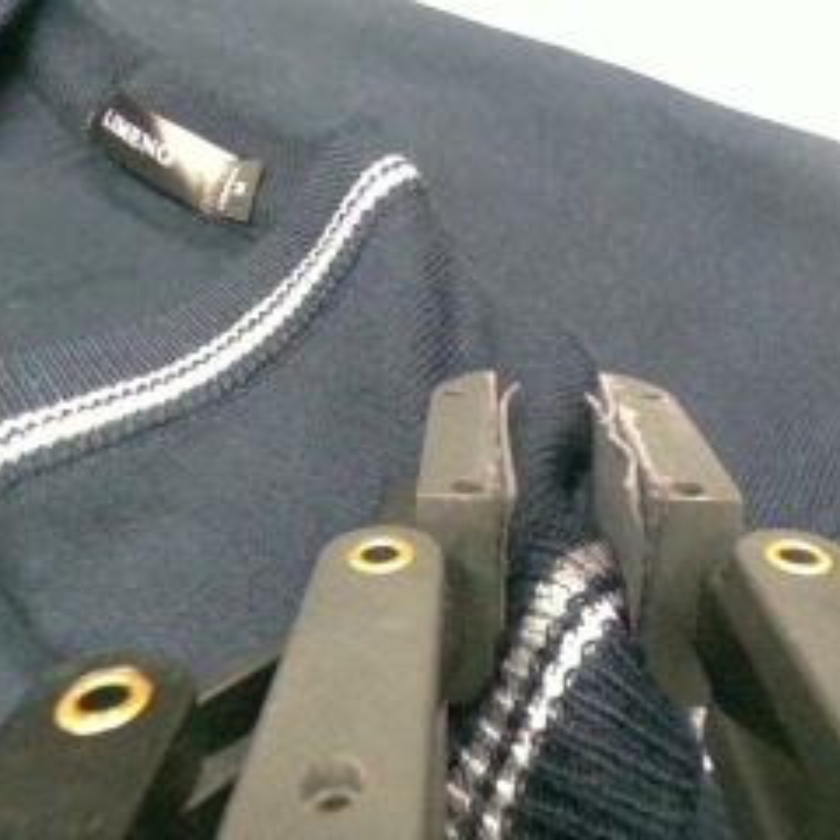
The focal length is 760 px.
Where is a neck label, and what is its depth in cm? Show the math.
Location: (180, 159)
Endpoints: (161, 190), (190, 130)
Size in pixels = √((190 − 161)² + (190 − 130)²) = 67 px
Actual size ≈ 1.7 cm
Distance = focal length × actual size ÷ size in pixels = 760 × 1.7 ÷ 67 = 19.3 cm
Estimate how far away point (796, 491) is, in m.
0.144
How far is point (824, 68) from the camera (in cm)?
26.5
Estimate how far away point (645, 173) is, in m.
0.211
